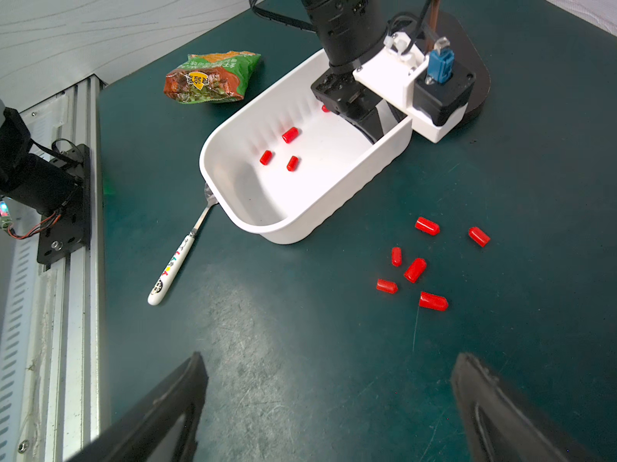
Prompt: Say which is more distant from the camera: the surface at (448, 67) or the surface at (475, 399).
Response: surface at (448, 67)

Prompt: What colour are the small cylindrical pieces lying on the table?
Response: The small cylindrical pieces are red.

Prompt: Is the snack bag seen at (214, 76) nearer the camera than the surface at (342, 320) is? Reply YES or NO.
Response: NO.

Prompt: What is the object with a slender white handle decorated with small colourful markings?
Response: It is a fork.

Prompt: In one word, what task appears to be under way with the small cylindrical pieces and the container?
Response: Collecting

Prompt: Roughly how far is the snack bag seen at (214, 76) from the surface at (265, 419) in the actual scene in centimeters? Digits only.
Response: 40.9

